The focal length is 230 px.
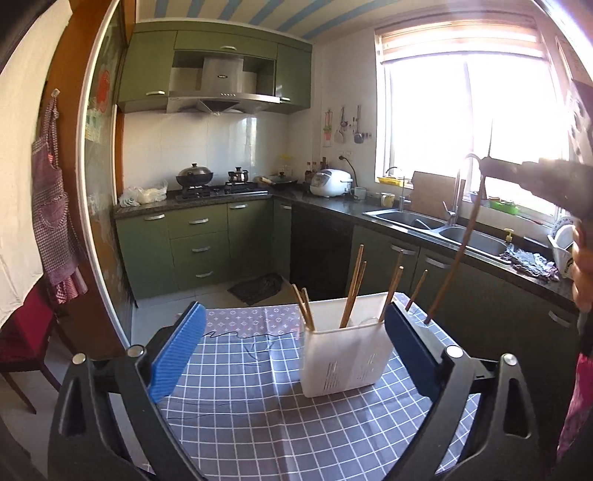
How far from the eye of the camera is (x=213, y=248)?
171.3 cm

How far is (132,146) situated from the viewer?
4.932 ft

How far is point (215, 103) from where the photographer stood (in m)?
1.56

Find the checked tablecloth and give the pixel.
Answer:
[259,407]

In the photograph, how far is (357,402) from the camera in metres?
0.29

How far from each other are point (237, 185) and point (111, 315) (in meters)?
1.46

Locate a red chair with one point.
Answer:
[22,333]

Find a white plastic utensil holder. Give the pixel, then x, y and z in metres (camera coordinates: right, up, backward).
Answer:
(345, 355), at (0.066, -0.148, -0.266)

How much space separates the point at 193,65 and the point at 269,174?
1.42 m

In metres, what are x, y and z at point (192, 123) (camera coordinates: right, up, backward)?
(-0.945, 1.105, -1.747)

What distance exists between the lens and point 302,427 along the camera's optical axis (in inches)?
9.73

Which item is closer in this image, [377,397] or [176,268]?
[377,397]

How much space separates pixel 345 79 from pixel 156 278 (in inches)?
89.89

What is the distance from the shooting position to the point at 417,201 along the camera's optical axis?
4.247 ft

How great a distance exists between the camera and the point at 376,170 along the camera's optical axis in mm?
1597

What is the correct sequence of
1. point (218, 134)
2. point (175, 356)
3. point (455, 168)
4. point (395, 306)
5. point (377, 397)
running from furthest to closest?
point (218, 134) > point (455, 168) > point (377, 397) > point (395, 306) > point (175, 356)

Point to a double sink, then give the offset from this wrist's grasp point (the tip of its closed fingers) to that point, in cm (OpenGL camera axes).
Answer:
(437,229), offset (69.5, 9.6, -82.1)

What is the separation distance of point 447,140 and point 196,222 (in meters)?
1.86

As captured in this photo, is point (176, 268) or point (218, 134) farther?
point (218, 134)

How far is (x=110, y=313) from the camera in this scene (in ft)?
2.84

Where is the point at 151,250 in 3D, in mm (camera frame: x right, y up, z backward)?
(-1053, -58, -1434)
